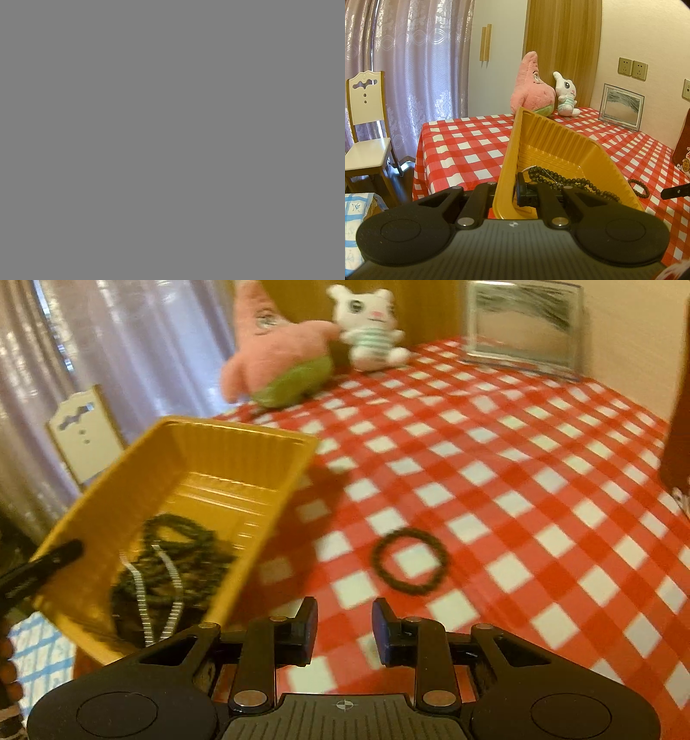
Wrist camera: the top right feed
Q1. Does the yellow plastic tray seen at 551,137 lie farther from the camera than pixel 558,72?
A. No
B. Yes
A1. A

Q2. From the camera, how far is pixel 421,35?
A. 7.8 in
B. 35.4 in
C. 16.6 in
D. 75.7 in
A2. B

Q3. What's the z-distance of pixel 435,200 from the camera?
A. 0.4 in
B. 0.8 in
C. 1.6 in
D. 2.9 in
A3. D

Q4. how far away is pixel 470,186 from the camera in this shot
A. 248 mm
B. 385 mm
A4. A

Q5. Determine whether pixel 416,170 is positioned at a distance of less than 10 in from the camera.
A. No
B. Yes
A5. A

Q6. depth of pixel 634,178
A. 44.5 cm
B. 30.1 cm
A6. B

